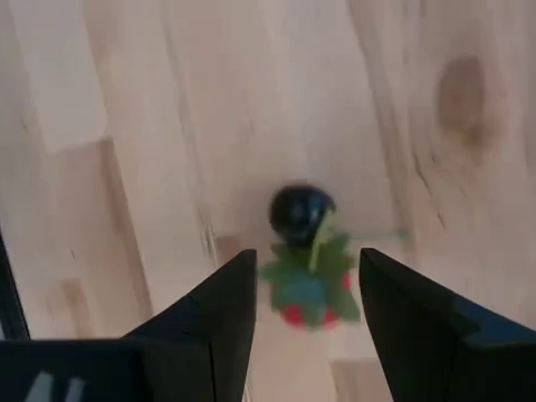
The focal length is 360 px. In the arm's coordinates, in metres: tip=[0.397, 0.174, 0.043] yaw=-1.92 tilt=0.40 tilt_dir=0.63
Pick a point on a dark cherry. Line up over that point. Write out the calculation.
Dark cherry: pixel (302, 202)
Spot straight below the gripper: (338, 232)
Gap right in the image ≈ -0.013 m
Gap up in the image ≈ 0.013 m
Image right, in the arm's axes = (cos(yaw), sin(yaw)) = (cos(-1.92), sin(-1.92)) = (-0.342, -0.940)
Image up, in the arm's axes = (-sin(yaw), cos(yaw)) = (0.940, -0.342)
Move = gap right × image right + gap up × image up = -0.013 × (-0.342, -0.940) + 0.013 × (0.940, -0.342) = (0.017, 0.008) m
New position = tip + move = (0.397, 0.174) + (0.017, 0.008) = (0.414, 0.182) m
Length of the move = √(0.017² + 0.008²) = 0.019 m
Lined up before moving (within 0.02 m)? 0.019 < 0.02, so yes
